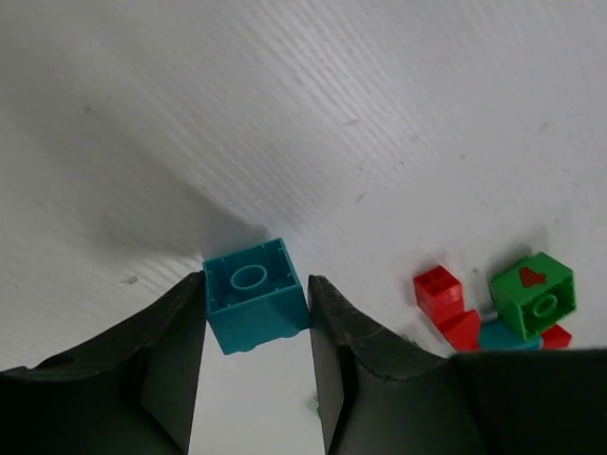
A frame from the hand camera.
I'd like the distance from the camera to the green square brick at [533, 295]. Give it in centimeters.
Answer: 19.4cm
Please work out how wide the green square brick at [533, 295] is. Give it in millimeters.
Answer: 40mm
